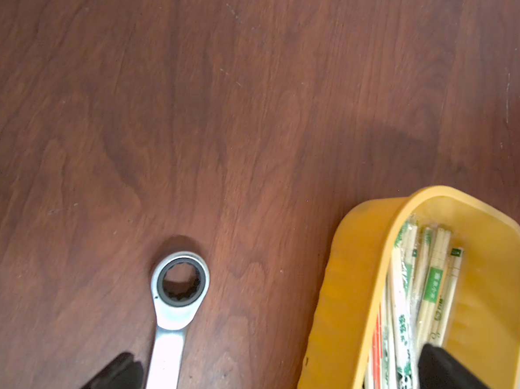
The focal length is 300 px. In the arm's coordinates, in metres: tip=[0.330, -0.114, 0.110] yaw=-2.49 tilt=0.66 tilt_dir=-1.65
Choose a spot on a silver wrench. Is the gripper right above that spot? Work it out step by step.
Silver wrench: at (177, 309)
Going straight down, the gripper lands at: (213, 275)
Error right in the image ≈ -0.022 m
Error up in the image ≈ -0.011 m
Image right, in the arm's axes = (cos(yaw), sin(yaw)) = (cos(-2.49), sin(-2.49)) = (-0.795, -0.606)
Image up, in the arm's axes = (-sin(yaw), cos(yaw)) = (0.606, -0.795)
Move = error right × image right + error up × image up = -0.022 × (-0.795, -0.606) + (-0.011) × (0.606, -0.795) = (0.011, 0.022) m
Goal = tip + move = (0.330, -0.114) + (0.011, 0.022) = (0.341, -0.092) m
Distance to move = √(0.011² + 0.022²) = 0.025 m
Lined up (within 0.02 m)? 0.025 ≥ 0.02, so no
